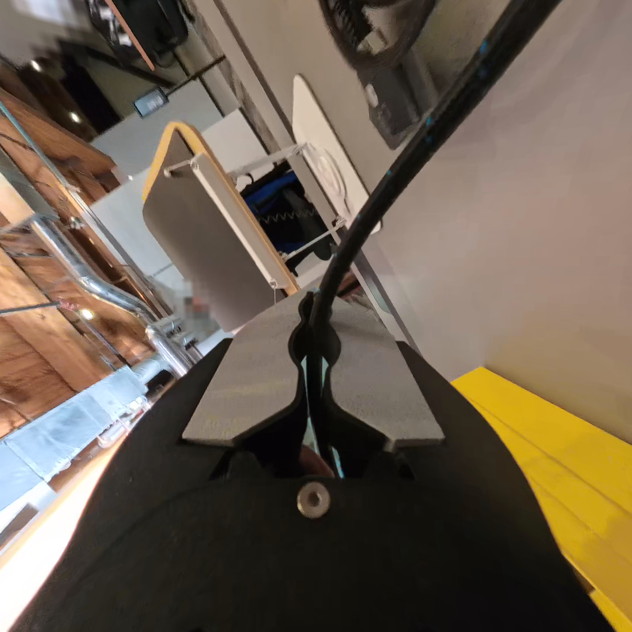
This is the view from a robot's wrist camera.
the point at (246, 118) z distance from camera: 421.8 centimetres
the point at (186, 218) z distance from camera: 44.9 centimetres
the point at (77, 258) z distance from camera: 289.4 centimetres
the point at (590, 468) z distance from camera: 20.3 centimetres
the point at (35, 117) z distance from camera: 430.2 centimetres
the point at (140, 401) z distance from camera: 251.8 centimetres
